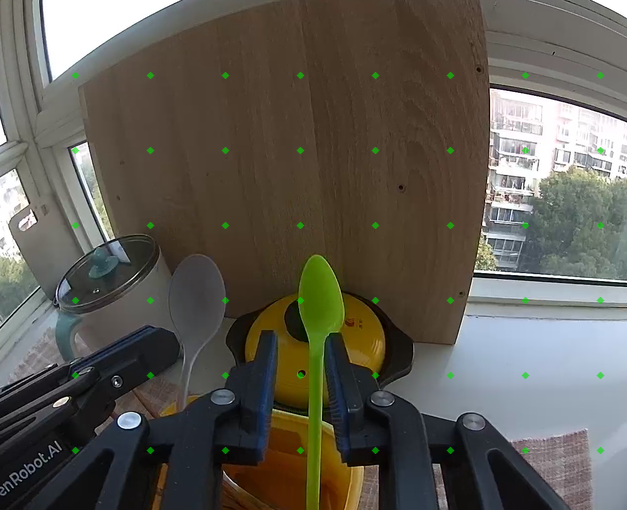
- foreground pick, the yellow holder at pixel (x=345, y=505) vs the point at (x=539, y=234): the yellow holder at pixel (x=345, y=505)
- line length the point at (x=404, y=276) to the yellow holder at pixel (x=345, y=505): 259 mm
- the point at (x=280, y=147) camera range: 307 mm
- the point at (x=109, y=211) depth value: 432 mm
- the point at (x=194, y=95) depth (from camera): 298 mm
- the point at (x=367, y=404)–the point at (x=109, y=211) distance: 519 mm
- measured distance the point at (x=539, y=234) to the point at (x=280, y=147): 396 mm
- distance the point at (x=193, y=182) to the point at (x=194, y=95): 111 mm
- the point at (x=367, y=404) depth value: 78 mm
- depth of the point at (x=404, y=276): 343 mm
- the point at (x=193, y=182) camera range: 358 mm
